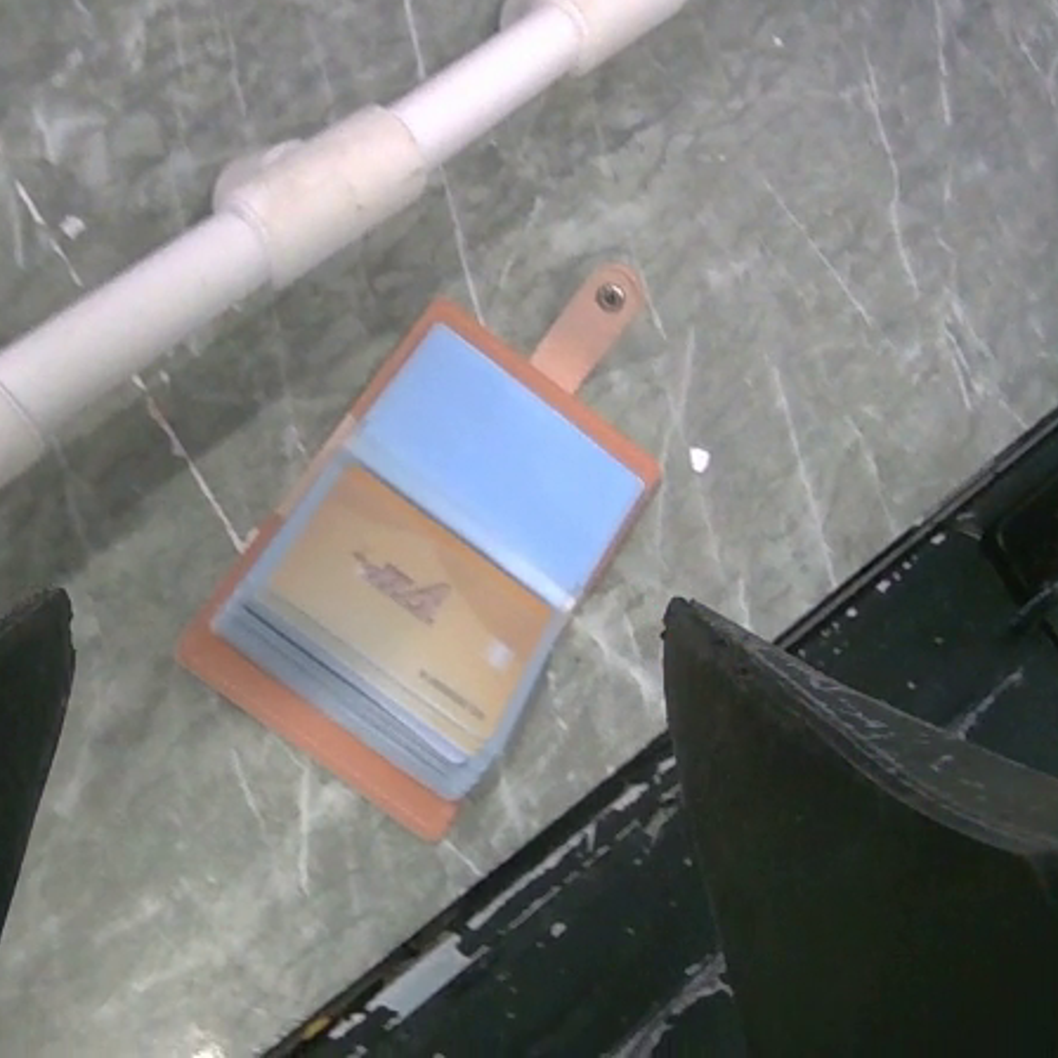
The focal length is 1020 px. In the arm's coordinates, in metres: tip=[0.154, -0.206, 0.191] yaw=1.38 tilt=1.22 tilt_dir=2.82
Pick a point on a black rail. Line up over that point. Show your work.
Black rail: at (919, 631)
Where the gripper would land: (188, 722)
Offset right in the image ≈ 0.286 m
Offset up in the image ≈ 0.045 m
Image right, in the arm's axes = (cos(yaw), sin(yaw)) = (cos(1.38), sin(1.38)) = (0.190, 0.982)
Image up, in the arm's axes = (-sin(yaw), cos(yaw)) = (-0.982, 0.190)
Move = offset right · image right + offset up · image up = 0.286 · (0.190, 0.982) + 0.045 · (-0.982, 0.190) = (0.010, 0.289) m
New position = tip + move = (0.154, -0.206) + (0.010, 0.289) = (0.164, 0.083) m
Length of the move = √(0.010² + 0.289²) = 0.289 m
Lined up before the move (within 0.02 m)? 0.289 ≥ 0.02, so no
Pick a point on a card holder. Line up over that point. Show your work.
Card holder: at (341, 693)
Where the gripper would land: (188, 722)
Offset right in the image ≈ 0.042 m
Offset up in the image ≈ 0.009 m
Image right, in the arm's axes = (cos(yaw), sin(yaw)) = (cos(1.38), sin(1.38)) = (0.190, 0.982)
Image up, in the arm's axes = (-sin(yaw), cos(yaw)) = (-0.982, 0.190)
Move = offset right · image right + offset up · image up = 0.042 · (0.190, 0.982) + 0.009 · (-0.982, 0.190) = (-0.001, 0.043) m
New position = tip + move = (0.154, -0.206) + (-0.001, 0.043) = (0.153, -0.163) m
Length of the move = √((-0.001)² + 0.043²) = 0.043 m
Lined up before the move (within 0.02 m)? 0.043 ≥ 0.02, so no
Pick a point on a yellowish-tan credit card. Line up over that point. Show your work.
Yellowish-tan credit card: at (409, 601)
Where the gripper would land: (188, 722)
Offset right in the image ≈ 0.064 m
Offset up in the image ≈ 0.039 m
Image right, in the arm's axes = (cos(yaw), sin(yaw)) = (cos(1.38), sin(1.38)) = (0.190, 0.982)
Image up, in the arm's axes = (-sin(yaw), cos(yaw)) = (-0.982, 0.190)
Move = offset right · image right + offset up · image up = 0.064 · (0.190, 0.982) + 0.039 · (-0.982, 0.190) = (-0.026, 0.070) m
New position = tip + move = (0.154, -0.206) + (-0.026, 0.070) = (0.128, -0.136) m
Length of the move = √((-0.026)² + 0.070²) = 0.075 m
Lined up before the move (within 0.02 m)? 0.075 ≥ 0.02, so no
